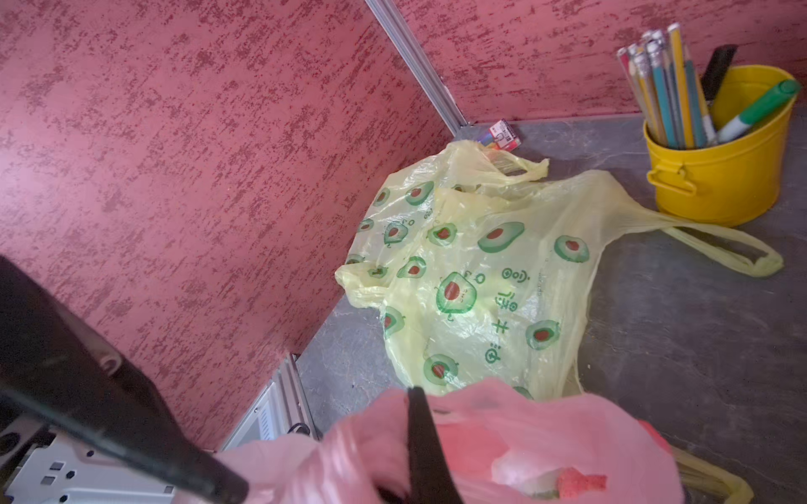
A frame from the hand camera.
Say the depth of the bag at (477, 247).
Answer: ~0.425 metres.
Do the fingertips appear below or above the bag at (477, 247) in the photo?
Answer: Below.
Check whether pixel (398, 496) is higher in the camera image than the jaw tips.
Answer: No.
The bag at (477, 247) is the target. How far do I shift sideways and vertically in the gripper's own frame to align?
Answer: 0.116 metres right / 0.103 metres down.
